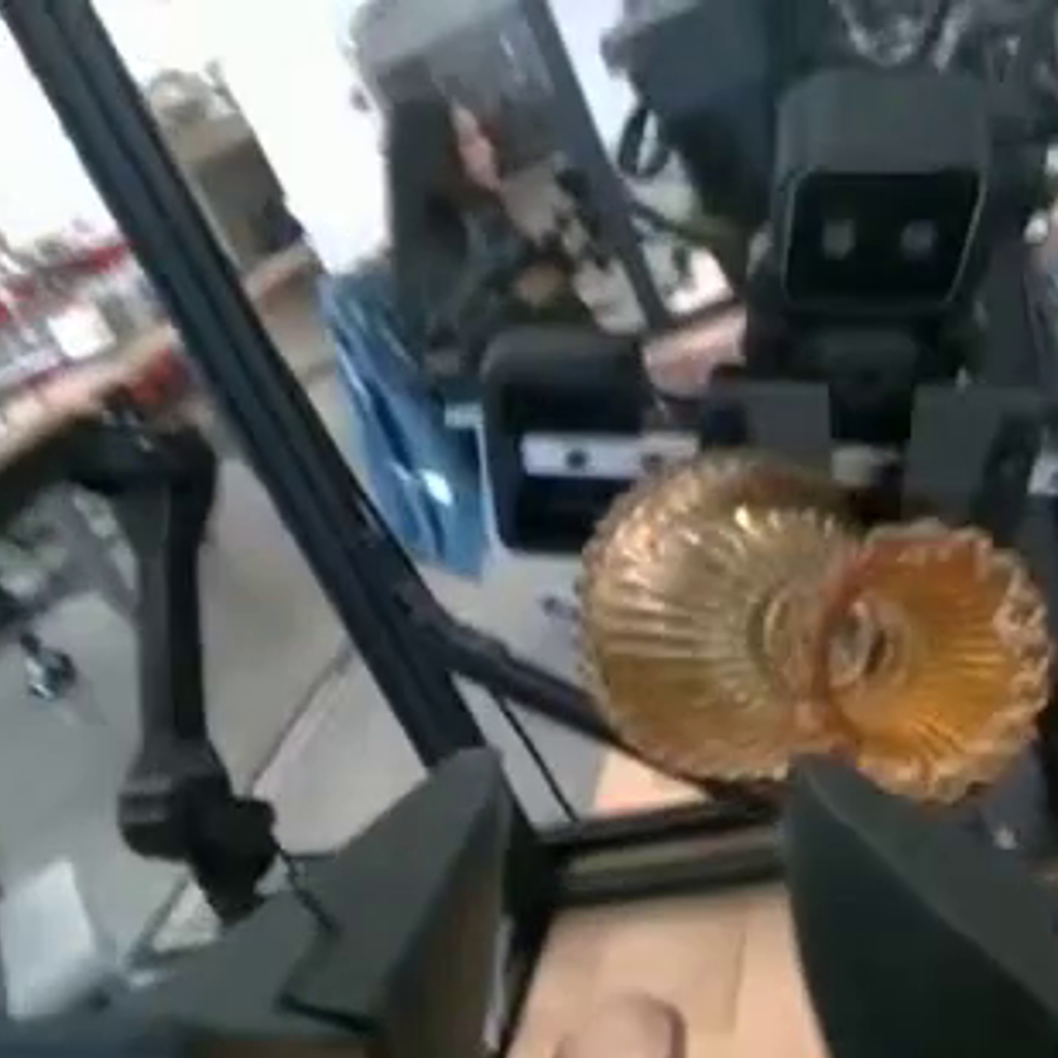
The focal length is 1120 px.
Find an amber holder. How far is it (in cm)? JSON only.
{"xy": [809, 635], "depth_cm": 18.9}
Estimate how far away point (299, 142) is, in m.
4.263
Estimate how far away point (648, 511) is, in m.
0.209
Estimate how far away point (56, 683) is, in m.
4.238
